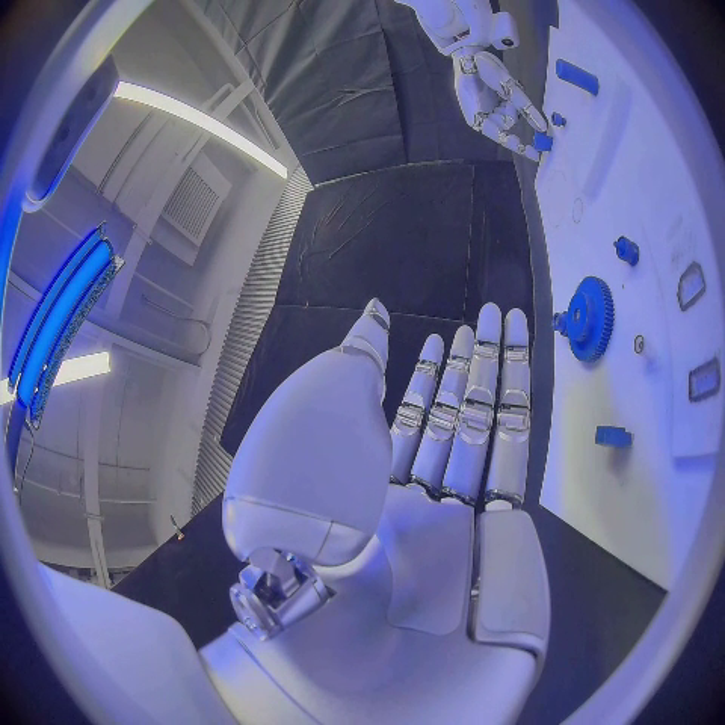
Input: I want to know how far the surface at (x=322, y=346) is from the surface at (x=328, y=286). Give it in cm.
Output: Approximately 25.0 cm
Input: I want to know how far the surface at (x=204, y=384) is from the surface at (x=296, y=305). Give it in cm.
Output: Approximately 122.8 cm
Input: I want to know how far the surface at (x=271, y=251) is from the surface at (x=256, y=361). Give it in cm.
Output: Approximately 74.9 cm
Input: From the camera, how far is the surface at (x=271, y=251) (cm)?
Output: Approximately 136.3 cm
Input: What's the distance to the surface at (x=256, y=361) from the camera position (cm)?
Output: Approximately 106.4 cm
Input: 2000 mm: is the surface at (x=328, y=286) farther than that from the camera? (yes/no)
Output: No
